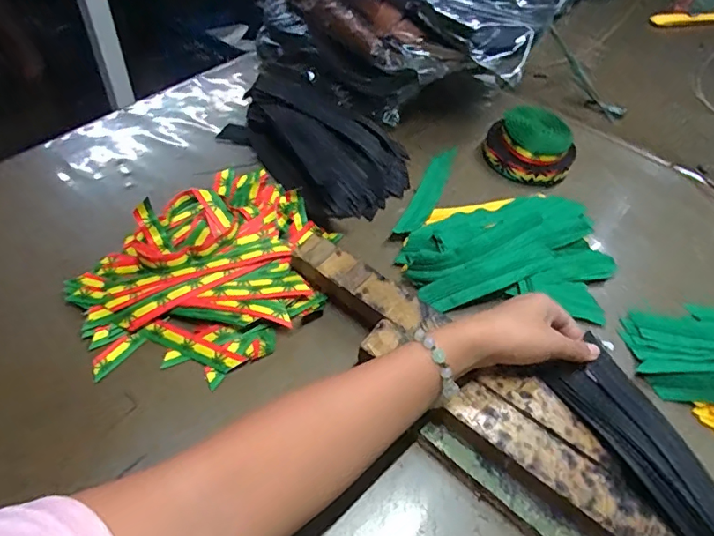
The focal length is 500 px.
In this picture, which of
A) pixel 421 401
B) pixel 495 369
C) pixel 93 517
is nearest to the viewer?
pixel 93 517

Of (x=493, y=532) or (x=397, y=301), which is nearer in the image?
(x=493, y=532)

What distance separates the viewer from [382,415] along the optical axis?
33.2 centimetres

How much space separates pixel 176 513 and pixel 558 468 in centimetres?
26.4

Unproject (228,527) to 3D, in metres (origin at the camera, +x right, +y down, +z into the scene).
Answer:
(-0.067, 0.136, 0.262)

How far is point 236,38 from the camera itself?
197.5 centimetres

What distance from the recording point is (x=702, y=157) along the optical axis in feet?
3.016

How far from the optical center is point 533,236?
0.533 metres

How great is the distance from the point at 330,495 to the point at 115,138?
53.8cm

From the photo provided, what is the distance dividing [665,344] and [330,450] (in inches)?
14.16

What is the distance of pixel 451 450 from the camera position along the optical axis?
39.2 cm

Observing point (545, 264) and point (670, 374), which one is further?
point (545, 264)

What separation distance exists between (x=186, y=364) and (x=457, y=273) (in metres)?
0.267

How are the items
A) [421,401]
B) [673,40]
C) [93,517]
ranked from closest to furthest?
[93,517]
[421,401]
[673,40]

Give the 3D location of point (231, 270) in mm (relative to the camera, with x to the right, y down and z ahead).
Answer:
(-122, 2, 488)

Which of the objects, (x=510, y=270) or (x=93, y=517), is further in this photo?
(x=510, y=270)

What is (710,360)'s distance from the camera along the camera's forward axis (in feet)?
1.490

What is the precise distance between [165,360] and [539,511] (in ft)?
1.070

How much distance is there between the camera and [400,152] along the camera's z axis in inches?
25.36

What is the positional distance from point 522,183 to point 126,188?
1.610 ft

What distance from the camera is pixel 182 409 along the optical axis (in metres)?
0.417

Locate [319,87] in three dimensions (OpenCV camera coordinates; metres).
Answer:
(-0.052, -0.252, 0.700)

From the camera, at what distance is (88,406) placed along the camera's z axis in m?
0.413
